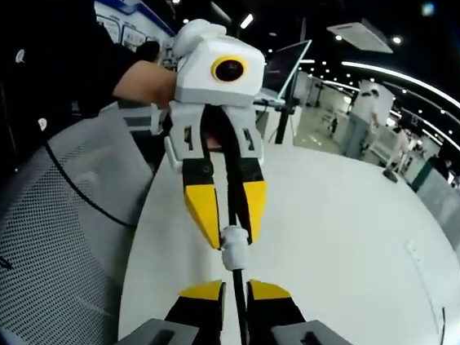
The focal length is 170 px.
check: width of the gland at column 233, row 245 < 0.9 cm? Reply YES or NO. NO.
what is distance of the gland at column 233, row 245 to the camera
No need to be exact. The camera is 12 cm from the gland at column 233, row 245.
